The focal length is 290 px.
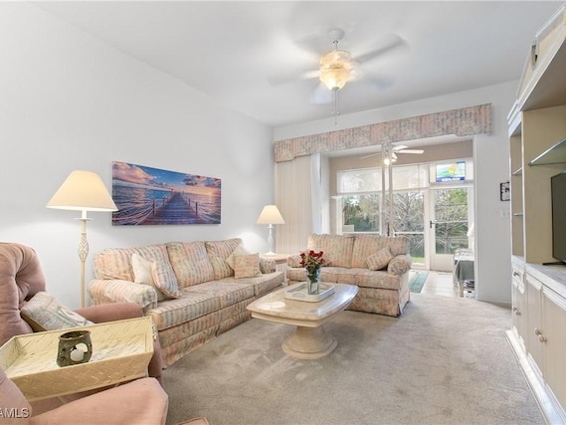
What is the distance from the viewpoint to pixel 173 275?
2.82 metres

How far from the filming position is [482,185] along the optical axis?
399 cm

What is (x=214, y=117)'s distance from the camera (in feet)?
13.8

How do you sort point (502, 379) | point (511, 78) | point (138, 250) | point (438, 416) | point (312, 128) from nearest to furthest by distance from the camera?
point (438, 416)
point (502, 379)
point (138, 250)
point (511, 78)
point (312, 128)

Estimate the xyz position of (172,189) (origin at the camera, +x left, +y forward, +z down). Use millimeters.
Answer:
(1358, 3531, -281)

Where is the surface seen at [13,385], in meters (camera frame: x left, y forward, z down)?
(0.77, 0.81, 0.49)

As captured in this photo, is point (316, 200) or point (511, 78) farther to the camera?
point (316, 200)

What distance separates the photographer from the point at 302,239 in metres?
5.32

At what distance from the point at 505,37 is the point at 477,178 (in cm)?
179

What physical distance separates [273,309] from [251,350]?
48 cm

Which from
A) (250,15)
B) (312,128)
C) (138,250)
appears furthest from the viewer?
(312,128)

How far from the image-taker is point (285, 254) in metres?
5.29

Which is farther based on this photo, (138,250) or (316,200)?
(316,200)

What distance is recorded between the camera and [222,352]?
2463 mm

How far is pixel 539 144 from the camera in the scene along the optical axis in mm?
2247

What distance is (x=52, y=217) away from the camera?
246cm

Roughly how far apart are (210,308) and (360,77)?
313 cm

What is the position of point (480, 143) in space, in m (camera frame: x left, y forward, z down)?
(-2.71, 4.02, -0.94)

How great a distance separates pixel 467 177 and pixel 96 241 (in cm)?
677

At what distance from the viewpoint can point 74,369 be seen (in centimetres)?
106

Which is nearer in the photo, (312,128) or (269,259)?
(269,259)

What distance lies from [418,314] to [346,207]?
3.90 metres

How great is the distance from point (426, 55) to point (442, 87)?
101 cm
